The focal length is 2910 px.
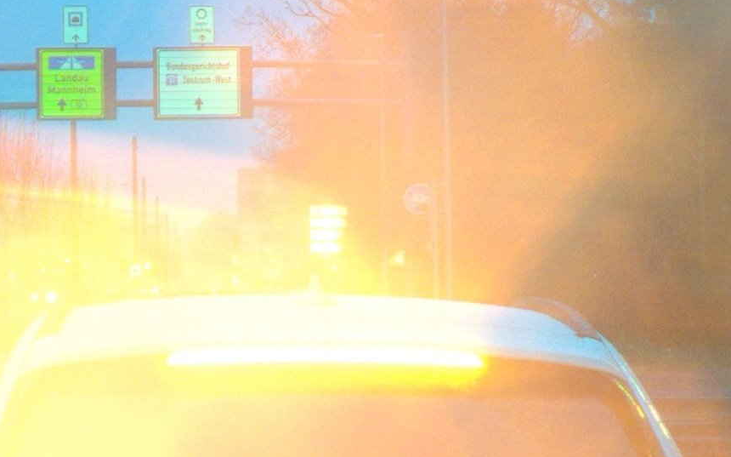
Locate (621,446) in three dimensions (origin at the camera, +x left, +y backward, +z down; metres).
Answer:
(-0.43, -4.92, 0.36)

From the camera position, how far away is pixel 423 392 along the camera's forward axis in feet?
16.1

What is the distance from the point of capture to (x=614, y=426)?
4.90 metres

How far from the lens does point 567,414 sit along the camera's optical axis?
4869 millimetres

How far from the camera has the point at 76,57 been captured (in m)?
69.1

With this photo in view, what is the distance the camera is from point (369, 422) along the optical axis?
4881 mm

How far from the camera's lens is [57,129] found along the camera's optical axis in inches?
2721

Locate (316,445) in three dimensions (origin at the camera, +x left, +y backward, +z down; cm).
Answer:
(8, -489, 36)

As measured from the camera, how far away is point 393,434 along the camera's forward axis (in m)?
4.89

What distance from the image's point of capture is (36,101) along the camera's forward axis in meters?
69.1

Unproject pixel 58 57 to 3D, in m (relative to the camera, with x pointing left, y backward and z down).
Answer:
(7.28, -69.06, -4.04)

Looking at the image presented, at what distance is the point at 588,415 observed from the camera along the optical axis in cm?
486
